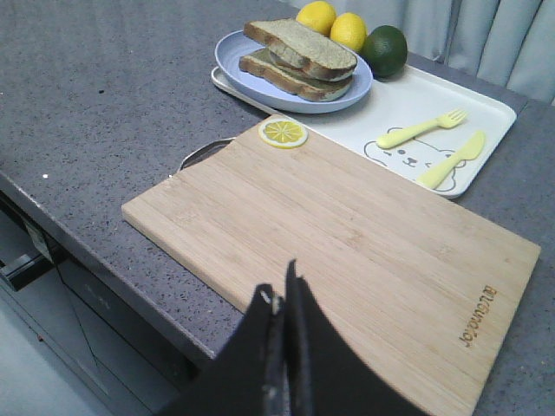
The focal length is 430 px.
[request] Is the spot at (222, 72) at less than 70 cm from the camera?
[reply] yes
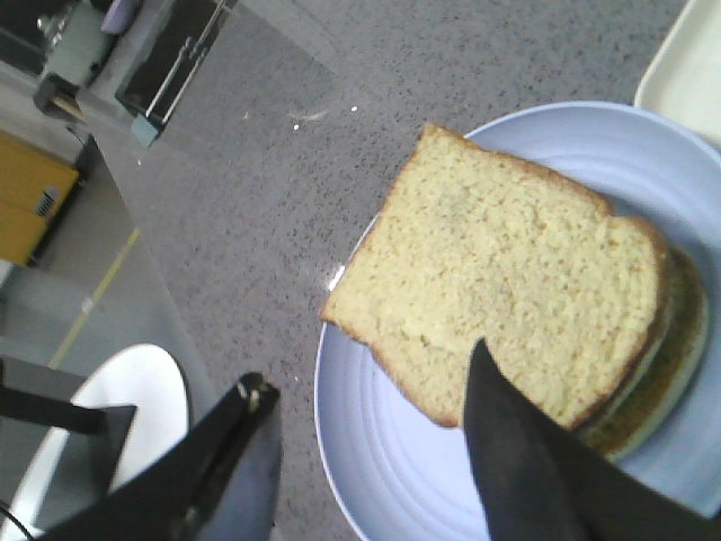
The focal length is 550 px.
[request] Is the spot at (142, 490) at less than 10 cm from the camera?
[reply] yes
